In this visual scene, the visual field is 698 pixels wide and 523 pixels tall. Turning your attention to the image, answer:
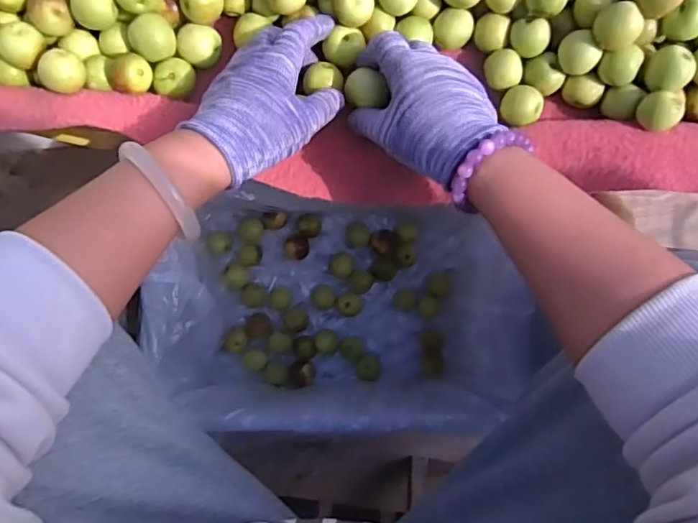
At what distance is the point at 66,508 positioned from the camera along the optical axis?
0.344 metres

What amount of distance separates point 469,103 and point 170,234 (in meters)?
0.217

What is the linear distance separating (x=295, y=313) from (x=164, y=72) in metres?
0.391

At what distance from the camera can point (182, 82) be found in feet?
1.451

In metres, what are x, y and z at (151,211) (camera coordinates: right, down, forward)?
(-0.119, -0.030, 0.333)

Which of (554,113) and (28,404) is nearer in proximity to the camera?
(28,404)

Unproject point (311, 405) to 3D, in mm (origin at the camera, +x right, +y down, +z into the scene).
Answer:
(-40, 155, 597)

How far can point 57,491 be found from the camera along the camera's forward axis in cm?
34.3

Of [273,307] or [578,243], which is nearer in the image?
[578,243]

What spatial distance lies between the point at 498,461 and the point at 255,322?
411 mm

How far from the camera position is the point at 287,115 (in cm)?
38.1

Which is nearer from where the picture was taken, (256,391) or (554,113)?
(554,113)

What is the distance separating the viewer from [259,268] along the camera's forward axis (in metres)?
0.762

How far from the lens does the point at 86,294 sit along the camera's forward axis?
30.0cm

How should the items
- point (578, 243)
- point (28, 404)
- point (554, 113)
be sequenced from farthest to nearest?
point (554, 113) > point (578, 243) > point (28, 404)

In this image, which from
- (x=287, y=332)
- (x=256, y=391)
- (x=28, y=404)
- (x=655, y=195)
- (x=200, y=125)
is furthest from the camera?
(x=655, y=195)

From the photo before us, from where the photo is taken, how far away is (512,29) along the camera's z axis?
1.472ft

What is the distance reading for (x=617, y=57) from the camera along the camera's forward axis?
1.398ft

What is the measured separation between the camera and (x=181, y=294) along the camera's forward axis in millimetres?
590

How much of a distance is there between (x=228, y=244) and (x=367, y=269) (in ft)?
0.631

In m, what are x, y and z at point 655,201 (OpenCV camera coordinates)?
(0.458, -0.090, 0.829)

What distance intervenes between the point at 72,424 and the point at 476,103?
0.342 m

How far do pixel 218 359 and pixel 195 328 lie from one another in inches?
4.12
